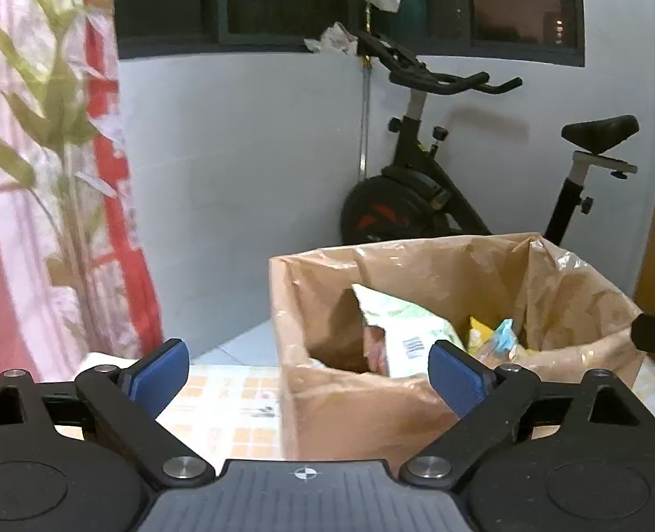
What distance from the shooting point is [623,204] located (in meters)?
1.093

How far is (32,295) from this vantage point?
0.472 metres

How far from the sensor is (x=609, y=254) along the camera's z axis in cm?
116.5

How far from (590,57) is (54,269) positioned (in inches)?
60.23

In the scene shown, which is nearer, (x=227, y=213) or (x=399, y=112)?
(x=227, y=213)

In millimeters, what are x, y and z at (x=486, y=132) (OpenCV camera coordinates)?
(588, -482, 1385)

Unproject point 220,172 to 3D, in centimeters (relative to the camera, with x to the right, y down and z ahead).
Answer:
(-32.8, -28.6, 122.6)

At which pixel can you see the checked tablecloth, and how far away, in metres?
(227,404), 0.509 metres

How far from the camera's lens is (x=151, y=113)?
994 millimetres

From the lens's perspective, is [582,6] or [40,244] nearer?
[40,244]

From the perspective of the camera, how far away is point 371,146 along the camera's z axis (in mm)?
1729

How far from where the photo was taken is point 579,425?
6.8 centimetres

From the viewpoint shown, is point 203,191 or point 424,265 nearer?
point 424,265

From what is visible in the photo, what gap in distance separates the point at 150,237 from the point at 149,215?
2.43 inches

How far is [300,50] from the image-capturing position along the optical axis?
1.440 m

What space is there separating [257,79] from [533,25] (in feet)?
3.356

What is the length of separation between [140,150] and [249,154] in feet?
1.292

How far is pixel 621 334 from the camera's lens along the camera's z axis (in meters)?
0.253
